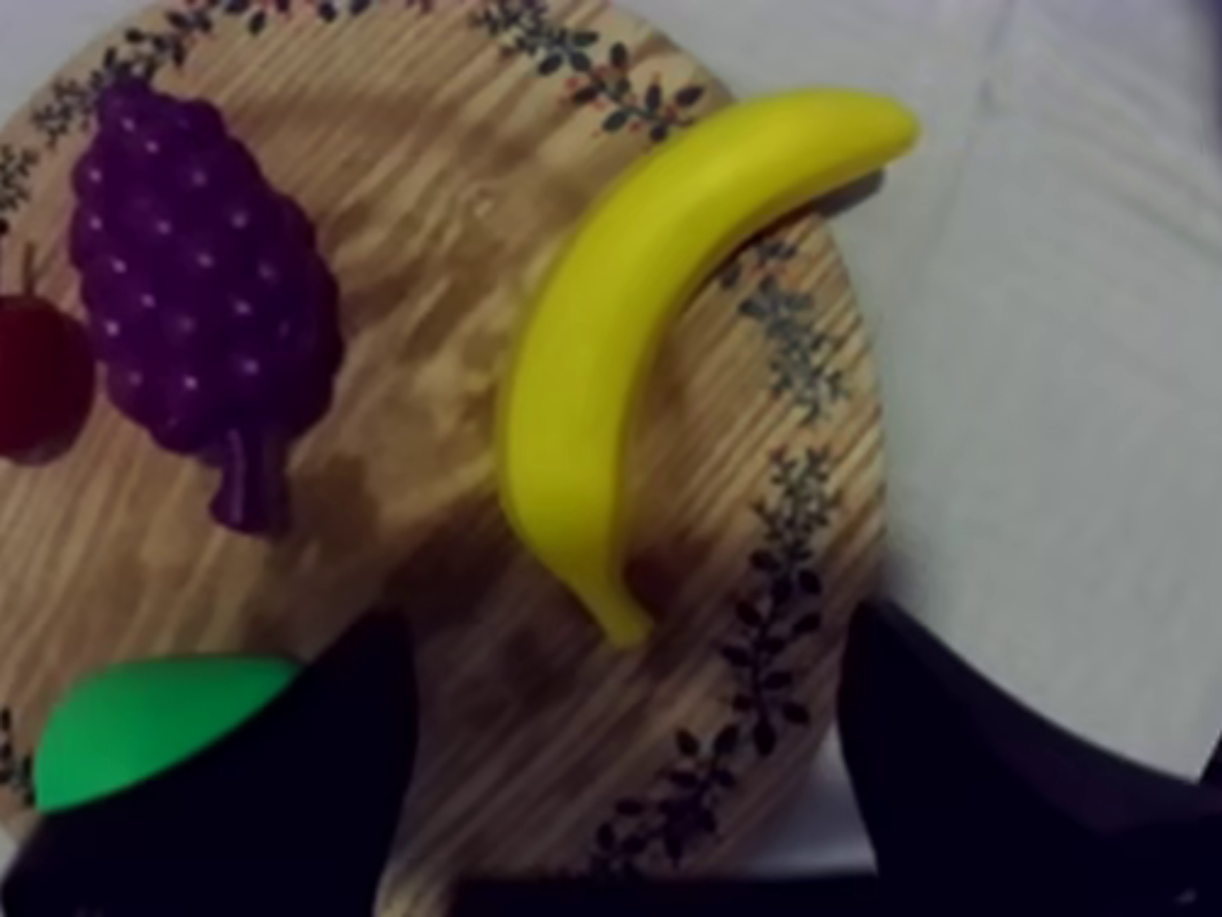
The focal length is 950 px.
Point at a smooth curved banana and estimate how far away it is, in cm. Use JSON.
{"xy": [625, 342], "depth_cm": 22.6}
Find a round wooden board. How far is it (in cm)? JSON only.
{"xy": [406, 525], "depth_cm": 26.2}
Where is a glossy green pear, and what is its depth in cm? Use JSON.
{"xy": [152, 727], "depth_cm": 21.2}
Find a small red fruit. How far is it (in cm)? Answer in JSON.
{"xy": [3, 379], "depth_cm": 23.2}
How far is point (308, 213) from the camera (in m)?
0.266
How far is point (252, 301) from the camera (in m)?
0.222
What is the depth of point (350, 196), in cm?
26.5
